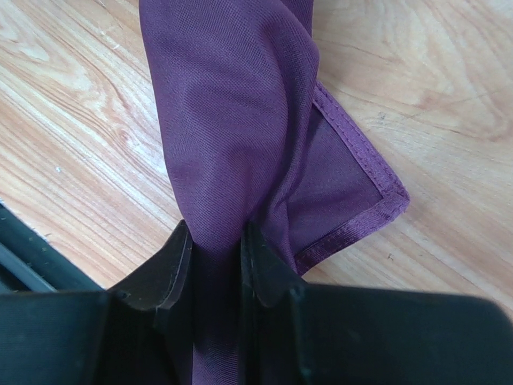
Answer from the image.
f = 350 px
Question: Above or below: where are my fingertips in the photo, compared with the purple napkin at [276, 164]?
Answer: below

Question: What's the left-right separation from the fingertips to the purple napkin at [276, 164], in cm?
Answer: right 2.2

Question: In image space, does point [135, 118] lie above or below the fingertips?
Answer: above

